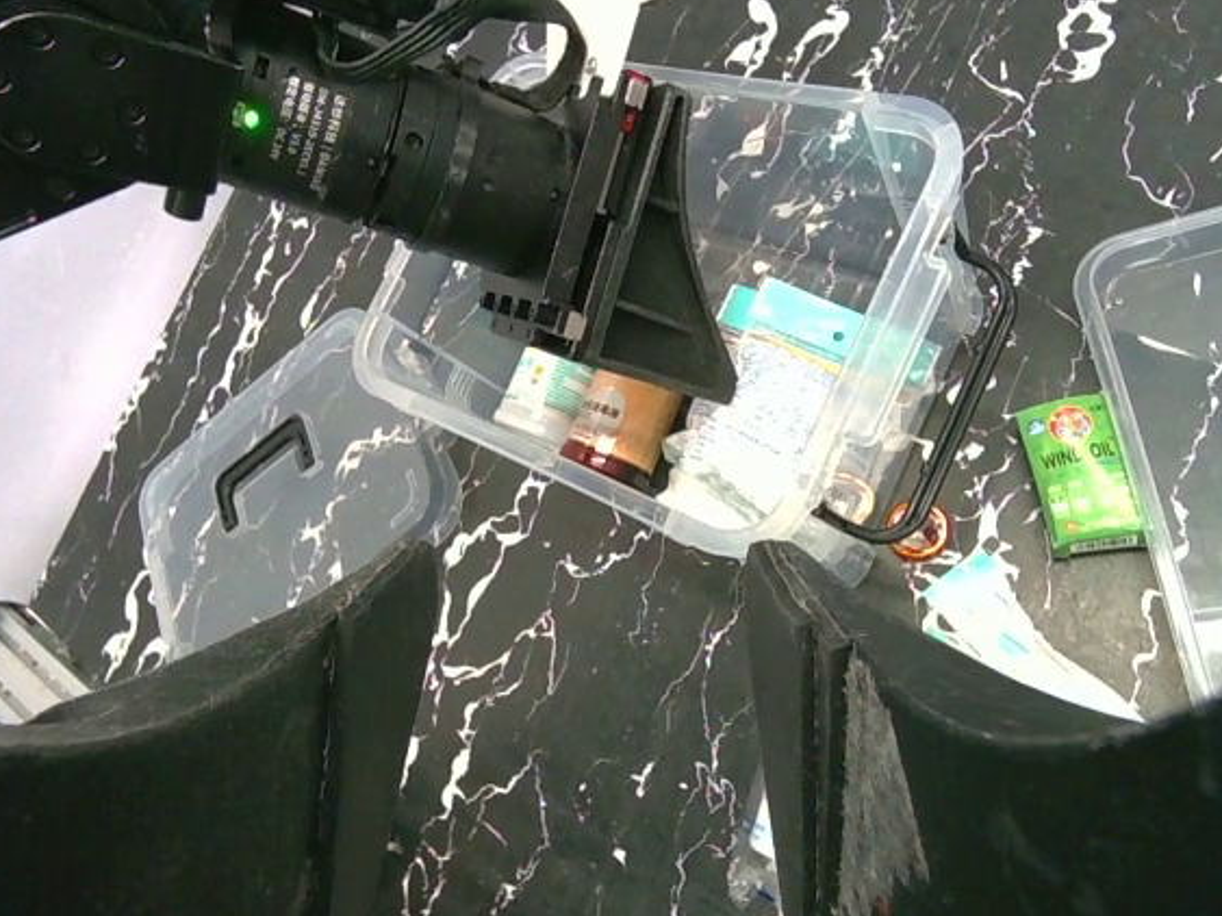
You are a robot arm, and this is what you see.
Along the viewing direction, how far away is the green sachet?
It's about 320 millimetres away.
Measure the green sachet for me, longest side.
About 59 millimetres.
